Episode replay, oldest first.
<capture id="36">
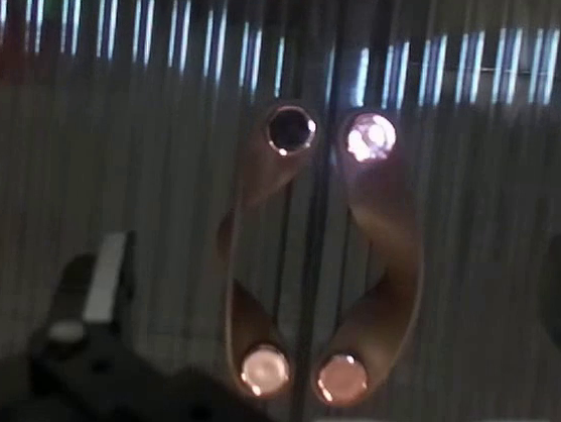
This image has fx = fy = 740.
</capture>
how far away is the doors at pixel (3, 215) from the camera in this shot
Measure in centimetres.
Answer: 23.9 cm
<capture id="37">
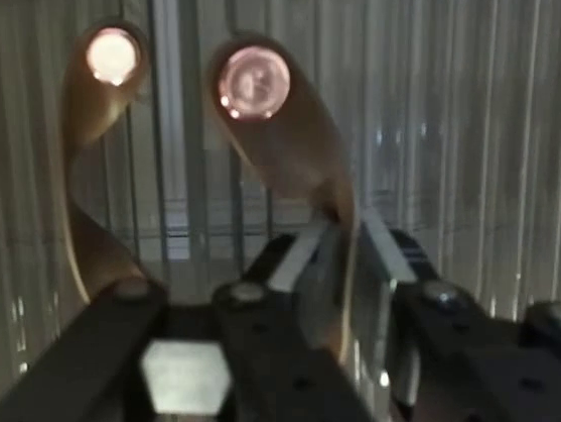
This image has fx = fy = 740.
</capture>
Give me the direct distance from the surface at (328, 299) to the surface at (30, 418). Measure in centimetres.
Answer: 5.6 cm
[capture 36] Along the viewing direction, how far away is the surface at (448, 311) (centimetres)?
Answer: 25.9 cm
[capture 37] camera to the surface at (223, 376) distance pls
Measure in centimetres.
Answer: 10.8 cm
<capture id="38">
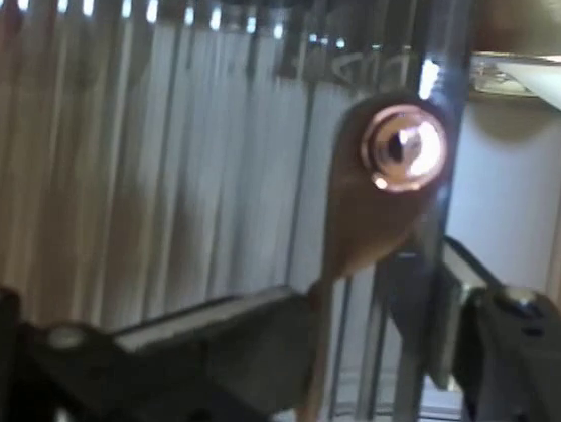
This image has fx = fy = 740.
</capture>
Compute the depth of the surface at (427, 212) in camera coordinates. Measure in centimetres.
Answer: 15.3 cm
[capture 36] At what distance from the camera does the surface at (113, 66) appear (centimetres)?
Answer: 23.8 cm
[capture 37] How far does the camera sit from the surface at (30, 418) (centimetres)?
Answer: 9.3 cm
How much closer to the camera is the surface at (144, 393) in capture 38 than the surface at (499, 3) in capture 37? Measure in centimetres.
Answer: 12.8 cm
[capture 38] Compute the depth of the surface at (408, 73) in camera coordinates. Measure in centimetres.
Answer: 15.9 cm
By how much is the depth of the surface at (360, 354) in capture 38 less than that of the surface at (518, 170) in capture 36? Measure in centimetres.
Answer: 10.1 cm
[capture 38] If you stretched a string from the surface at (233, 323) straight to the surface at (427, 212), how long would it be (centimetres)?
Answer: 4.9 cm
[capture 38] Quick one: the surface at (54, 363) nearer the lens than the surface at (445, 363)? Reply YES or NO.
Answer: YES
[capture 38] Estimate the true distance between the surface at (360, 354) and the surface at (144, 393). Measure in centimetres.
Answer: 6.6 cm
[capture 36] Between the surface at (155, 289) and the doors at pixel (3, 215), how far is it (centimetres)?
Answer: 5.7 cm
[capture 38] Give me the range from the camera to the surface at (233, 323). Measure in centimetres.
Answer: 12.6 cm
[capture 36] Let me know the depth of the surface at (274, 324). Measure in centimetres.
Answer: 25.1 cm
